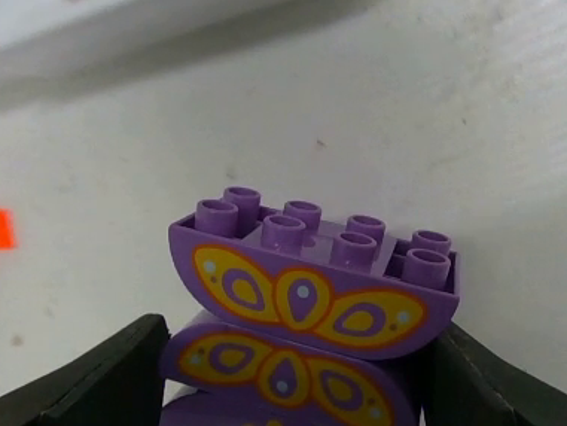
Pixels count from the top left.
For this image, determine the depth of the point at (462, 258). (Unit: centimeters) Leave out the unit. 17.1
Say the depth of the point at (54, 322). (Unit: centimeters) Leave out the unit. 24.2
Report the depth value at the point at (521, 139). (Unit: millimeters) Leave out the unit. 159
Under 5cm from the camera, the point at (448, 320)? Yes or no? No.
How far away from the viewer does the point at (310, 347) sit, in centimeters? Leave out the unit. 12.1
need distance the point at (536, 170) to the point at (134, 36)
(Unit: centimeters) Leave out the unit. 12.5
